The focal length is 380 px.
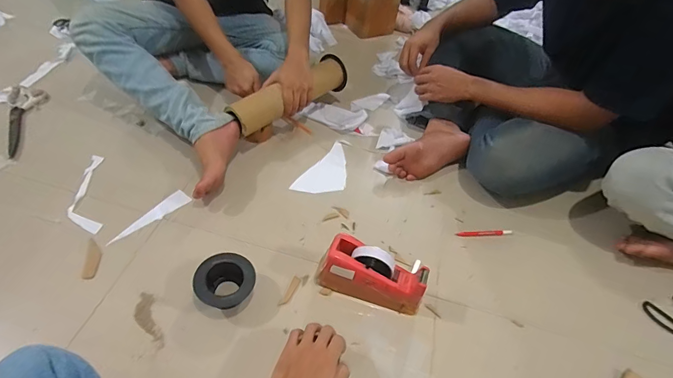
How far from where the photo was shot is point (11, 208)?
0.859m

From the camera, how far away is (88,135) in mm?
980

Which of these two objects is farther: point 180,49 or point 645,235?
point 180,49

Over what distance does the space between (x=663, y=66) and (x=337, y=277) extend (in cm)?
79.7

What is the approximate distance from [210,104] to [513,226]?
2.997 ft

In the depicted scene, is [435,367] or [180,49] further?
[180,49]

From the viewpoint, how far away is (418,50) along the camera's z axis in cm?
107.5

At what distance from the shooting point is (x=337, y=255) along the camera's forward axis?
0.701 meters

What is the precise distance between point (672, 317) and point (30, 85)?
170.6cm

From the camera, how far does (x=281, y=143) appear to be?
40.52 inches

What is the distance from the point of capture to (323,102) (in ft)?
3.845

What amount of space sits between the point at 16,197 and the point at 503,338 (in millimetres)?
1117

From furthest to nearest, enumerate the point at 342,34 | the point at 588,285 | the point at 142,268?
the point at 342,34 > the point at 588,285 > the point at 142,268

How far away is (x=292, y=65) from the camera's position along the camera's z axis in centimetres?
98.5

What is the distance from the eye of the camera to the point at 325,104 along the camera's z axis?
1.181 metres

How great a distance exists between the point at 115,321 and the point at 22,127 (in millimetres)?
655

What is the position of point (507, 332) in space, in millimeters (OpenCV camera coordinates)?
(321, 270, 725)

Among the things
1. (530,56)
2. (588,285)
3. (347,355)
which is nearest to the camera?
(347,355)

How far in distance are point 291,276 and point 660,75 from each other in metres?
0.868

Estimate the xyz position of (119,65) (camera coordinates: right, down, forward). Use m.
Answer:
(-0.542, -0.309, 0.924)

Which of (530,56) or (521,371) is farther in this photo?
(530,56)

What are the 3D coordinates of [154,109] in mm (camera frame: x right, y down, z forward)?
(-449, -196, 913)

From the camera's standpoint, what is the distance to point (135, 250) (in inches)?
29.58
